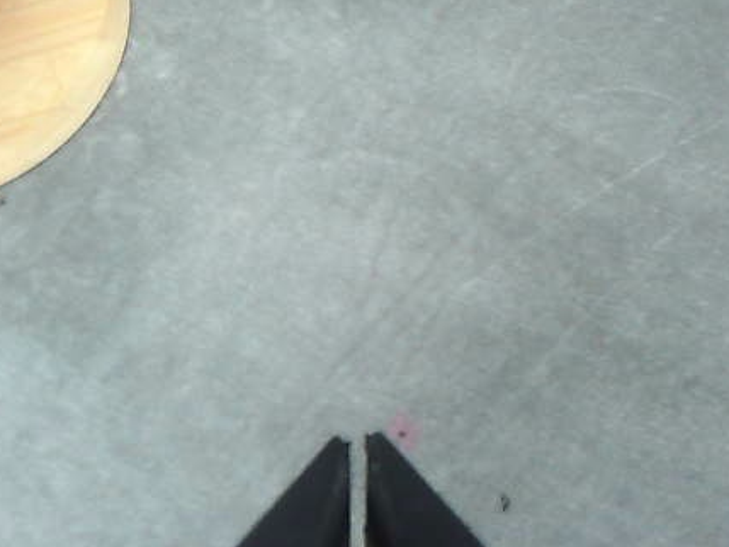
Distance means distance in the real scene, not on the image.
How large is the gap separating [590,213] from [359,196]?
0.260ft

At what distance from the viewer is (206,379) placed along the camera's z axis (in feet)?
0.809

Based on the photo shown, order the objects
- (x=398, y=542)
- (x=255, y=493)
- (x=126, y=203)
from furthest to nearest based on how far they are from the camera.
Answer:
(x=126, y=203), (x=255, y=493), (x=398, y=542)

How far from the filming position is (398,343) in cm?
25.0

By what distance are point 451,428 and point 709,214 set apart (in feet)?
0.379

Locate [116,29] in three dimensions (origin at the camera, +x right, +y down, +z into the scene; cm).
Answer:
(-8.9, -8.8, 27.7)

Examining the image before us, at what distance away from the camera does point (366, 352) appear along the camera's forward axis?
0.819ft

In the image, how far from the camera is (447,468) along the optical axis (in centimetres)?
23.8

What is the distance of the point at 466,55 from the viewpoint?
0.930 feet

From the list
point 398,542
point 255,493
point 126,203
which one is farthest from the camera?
point 126,203

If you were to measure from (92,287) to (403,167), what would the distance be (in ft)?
0.372

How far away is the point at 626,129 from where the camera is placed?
274mm

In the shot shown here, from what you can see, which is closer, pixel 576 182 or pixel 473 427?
pixel 473 427

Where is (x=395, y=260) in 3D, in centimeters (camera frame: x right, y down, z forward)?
(1.0, -0.4, 25.9)

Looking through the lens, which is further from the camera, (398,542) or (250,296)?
(250,296)

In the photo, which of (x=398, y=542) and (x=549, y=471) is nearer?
(x=398, y=542)

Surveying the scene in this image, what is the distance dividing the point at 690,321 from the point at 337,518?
192 millimetres

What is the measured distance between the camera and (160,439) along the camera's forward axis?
24.1 cm

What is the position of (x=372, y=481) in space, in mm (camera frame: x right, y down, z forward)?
(1, 29, 107)

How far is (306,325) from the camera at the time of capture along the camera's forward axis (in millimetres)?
252

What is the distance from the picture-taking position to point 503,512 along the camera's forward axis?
235mm

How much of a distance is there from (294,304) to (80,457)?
0.082 metres

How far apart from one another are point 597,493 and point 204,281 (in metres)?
0.142
